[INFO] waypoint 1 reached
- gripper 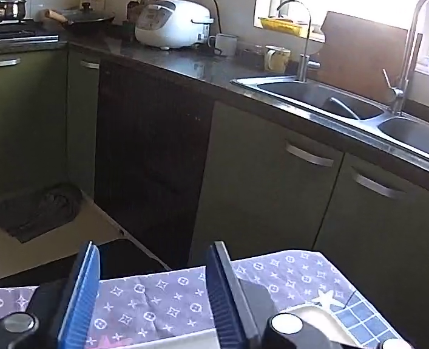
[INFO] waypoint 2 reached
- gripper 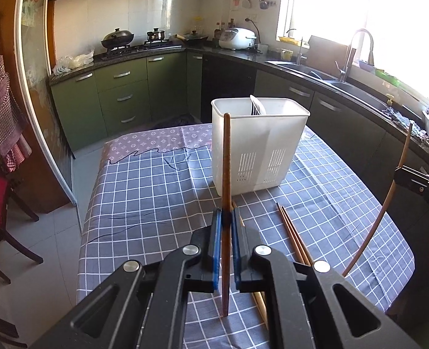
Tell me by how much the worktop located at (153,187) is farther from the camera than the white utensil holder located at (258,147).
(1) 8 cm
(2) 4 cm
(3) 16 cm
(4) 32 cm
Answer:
(1)
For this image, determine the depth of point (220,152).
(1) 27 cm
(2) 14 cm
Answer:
(1)
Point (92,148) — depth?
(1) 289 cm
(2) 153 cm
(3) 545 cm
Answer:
(2)
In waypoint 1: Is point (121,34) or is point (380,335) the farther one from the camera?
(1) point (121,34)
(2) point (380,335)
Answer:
(1)
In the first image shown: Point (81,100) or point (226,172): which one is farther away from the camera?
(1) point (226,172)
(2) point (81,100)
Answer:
(2)
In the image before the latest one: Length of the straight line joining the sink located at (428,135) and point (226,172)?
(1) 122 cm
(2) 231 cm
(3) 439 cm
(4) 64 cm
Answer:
(4)
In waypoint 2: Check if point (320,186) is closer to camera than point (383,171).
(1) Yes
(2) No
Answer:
(1)
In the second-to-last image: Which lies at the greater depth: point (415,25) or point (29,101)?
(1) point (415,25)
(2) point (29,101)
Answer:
(2)
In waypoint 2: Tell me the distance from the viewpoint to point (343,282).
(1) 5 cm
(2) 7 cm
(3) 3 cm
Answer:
(1)
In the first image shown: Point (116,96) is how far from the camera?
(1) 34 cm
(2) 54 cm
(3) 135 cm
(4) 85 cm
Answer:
(3)
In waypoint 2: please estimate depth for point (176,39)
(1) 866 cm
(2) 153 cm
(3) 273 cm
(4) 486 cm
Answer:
(2)
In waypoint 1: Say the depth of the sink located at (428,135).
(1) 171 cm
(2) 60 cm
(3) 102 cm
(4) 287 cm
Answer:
(3)
